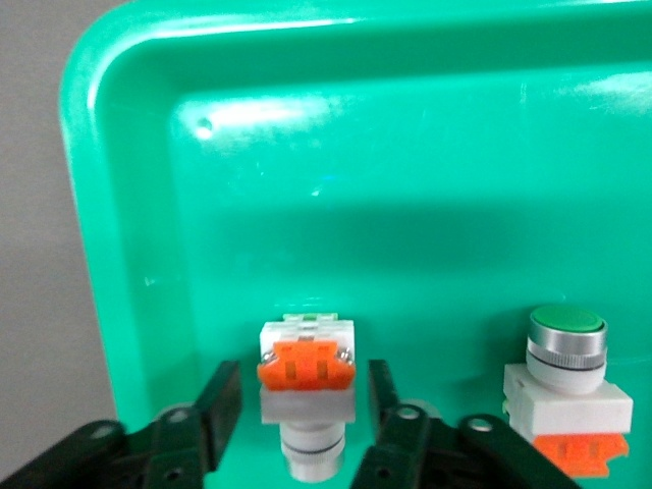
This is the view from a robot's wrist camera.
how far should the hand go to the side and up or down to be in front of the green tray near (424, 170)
0.048 meters to the right and 0.094 meters up in the end effector's frame.
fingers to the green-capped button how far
approx 0.111 meters
